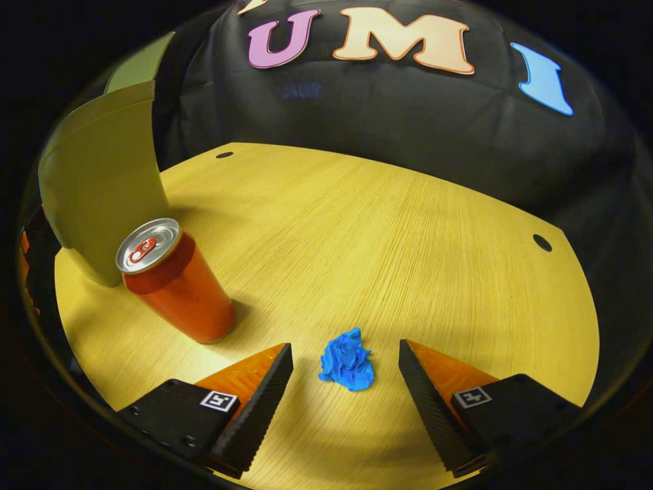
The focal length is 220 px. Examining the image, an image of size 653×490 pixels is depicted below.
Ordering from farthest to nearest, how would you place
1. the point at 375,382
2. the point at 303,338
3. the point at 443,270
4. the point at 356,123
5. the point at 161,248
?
the point at 356,123, the point at 443,270, the point at 303,338, the point at 375,382, the point at 161,248

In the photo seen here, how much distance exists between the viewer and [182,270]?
112 mm

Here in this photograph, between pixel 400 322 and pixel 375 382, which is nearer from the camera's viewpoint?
pixel 375 382

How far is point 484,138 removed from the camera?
370 mm

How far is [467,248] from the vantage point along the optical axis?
275 millimetres

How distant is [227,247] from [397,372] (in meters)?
0.242

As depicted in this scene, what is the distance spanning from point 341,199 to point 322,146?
1.182 feet

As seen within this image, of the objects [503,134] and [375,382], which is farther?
[503,134]

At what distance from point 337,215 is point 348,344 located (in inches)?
8.40

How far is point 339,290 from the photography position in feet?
0.703

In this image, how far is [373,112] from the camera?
0.469 meters

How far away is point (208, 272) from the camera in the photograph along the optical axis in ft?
0.464

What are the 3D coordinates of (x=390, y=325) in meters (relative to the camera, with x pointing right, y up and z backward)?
(0.057, -0.081, -0.183)

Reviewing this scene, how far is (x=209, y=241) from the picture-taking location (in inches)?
10.55

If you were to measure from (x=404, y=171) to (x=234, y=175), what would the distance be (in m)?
0.389

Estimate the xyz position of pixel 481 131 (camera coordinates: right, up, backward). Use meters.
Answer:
(0.343, 0.316, -0.362)

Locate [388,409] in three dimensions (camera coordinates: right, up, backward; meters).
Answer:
(0.044, -0.137, -0.118)

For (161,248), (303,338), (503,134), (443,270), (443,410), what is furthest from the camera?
(503,134)

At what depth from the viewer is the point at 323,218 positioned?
1.019 ft

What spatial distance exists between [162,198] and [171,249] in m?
0.251

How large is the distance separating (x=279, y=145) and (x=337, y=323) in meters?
0.692

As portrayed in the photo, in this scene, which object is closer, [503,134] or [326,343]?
[326,343]

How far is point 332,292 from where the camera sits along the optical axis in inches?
8.37
